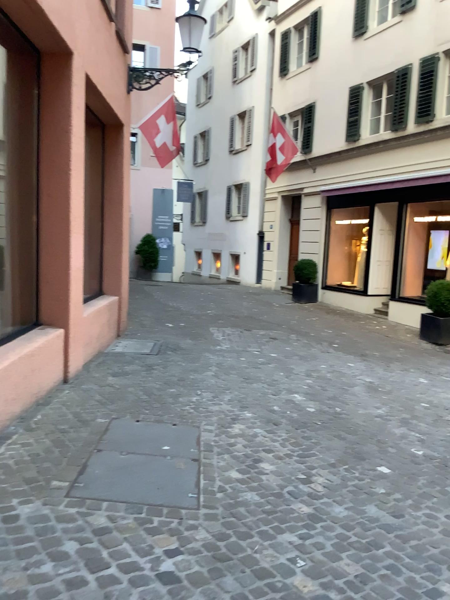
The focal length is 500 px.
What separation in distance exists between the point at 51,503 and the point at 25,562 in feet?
1.62

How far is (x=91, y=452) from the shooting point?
3.24 meters

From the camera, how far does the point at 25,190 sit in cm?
477

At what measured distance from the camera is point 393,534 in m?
2.67

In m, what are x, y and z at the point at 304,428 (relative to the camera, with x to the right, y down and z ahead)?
(0.68, 1.14, 4.22)

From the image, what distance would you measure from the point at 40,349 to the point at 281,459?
2.18 metres

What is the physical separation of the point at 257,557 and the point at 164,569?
1.46 feet

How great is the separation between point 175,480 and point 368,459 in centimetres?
154

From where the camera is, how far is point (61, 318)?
481 cm

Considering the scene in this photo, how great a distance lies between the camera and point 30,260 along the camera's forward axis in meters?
4.84

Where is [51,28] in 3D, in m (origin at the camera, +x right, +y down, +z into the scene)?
(-1.42, -2.19, 4.12)

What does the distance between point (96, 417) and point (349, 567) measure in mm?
2289

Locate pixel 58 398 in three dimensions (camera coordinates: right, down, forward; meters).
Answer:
(-1.42, 0.90, 4.30)

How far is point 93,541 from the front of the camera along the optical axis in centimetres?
226

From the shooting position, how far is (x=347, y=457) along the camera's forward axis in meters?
3.70

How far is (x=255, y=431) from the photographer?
13.3ft

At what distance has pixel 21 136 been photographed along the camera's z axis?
4.66 m
